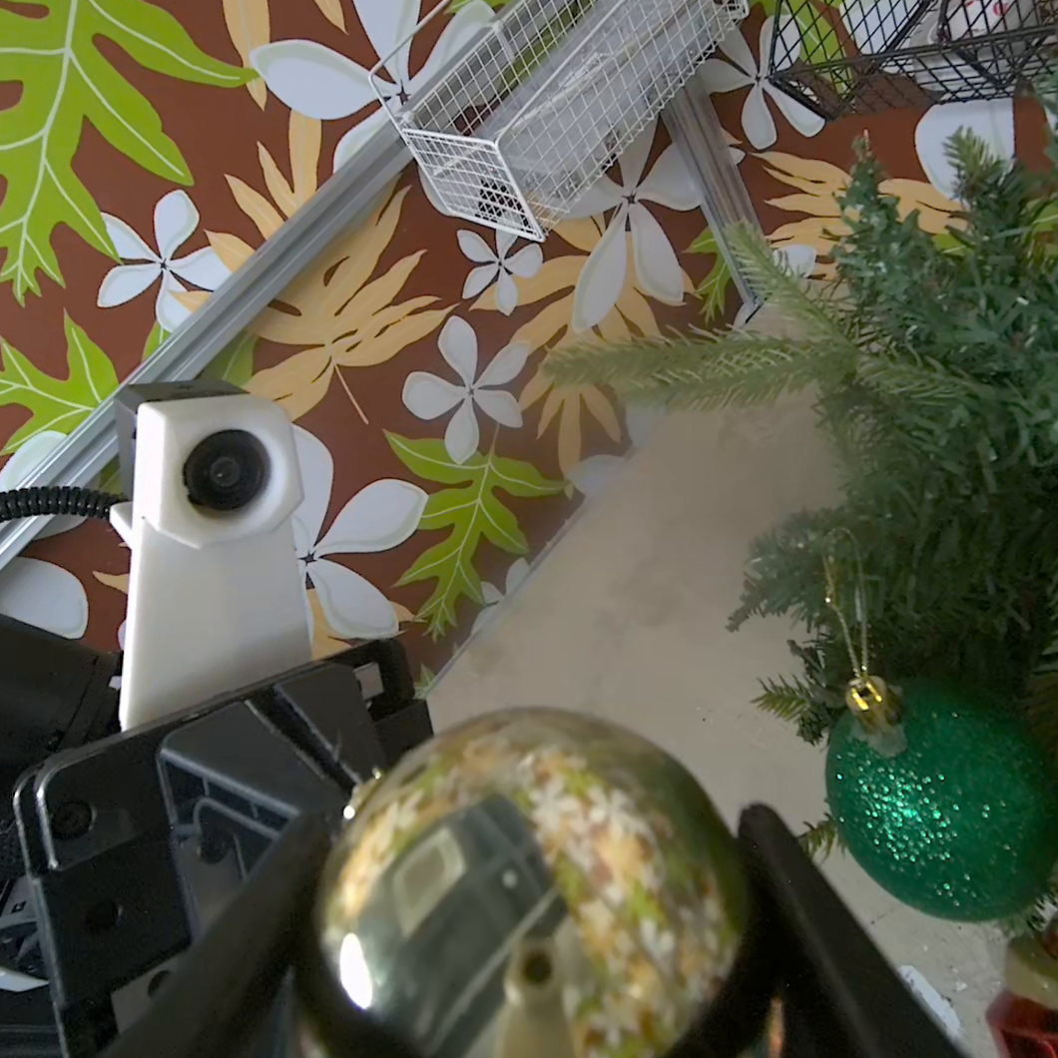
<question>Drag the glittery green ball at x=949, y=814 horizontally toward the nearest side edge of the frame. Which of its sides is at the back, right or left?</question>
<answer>left</answer>
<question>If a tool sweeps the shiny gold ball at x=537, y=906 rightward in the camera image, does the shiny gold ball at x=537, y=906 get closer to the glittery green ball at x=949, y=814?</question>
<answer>yes</answer>
